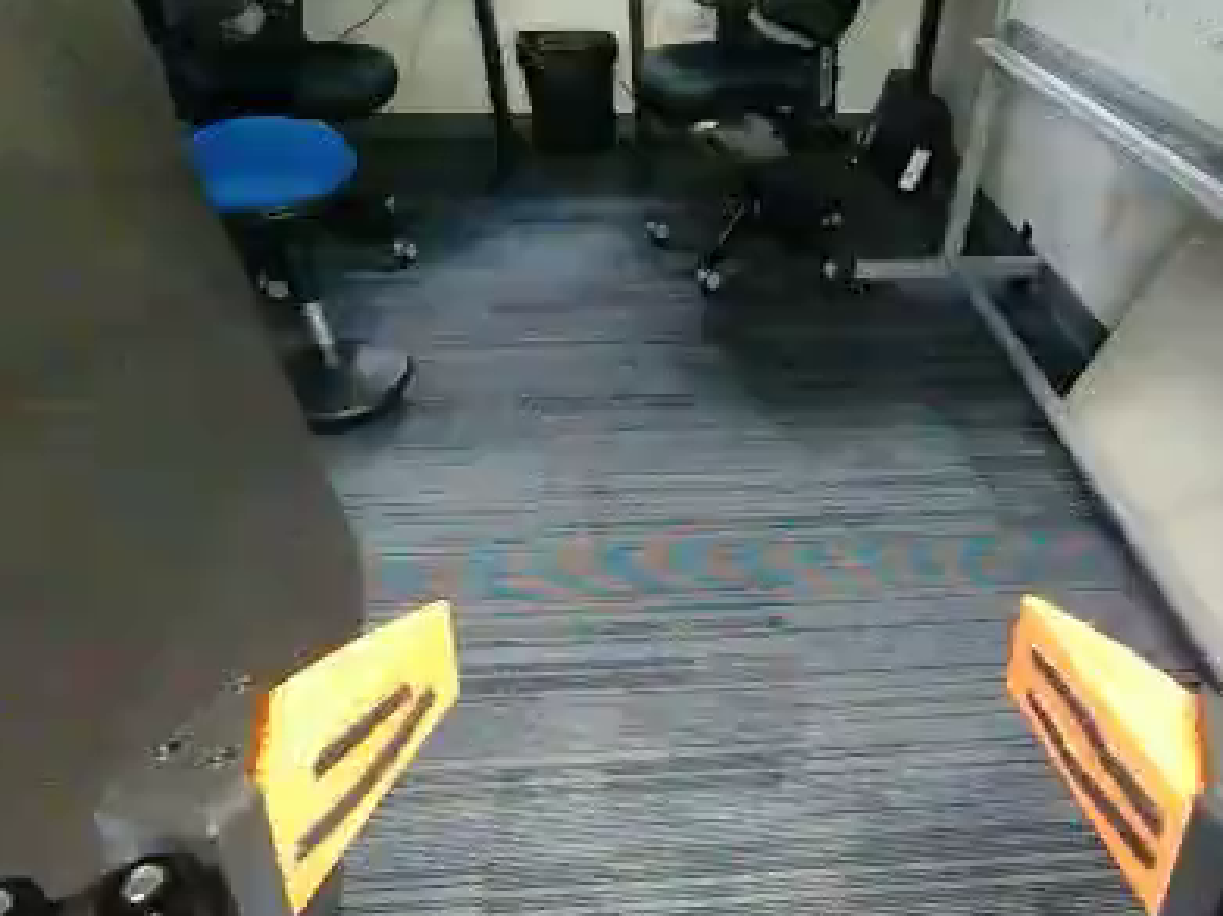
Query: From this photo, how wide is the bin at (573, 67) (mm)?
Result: 304 mm
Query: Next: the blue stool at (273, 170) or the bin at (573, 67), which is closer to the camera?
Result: the blue stool
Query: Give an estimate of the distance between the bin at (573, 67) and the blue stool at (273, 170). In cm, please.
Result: 172.7 cm
